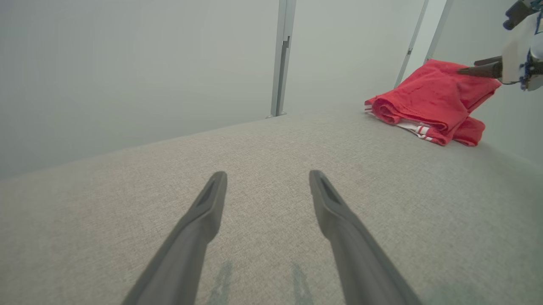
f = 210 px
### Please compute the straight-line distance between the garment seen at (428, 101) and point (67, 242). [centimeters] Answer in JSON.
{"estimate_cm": 56.4}

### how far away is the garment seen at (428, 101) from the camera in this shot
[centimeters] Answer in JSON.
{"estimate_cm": 40.6}

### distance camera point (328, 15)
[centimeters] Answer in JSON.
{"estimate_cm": 74.8}

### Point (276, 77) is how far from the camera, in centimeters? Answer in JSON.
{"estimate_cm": 75.3}

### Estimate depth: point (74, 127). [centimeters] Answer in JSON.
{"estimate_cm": 47.0}

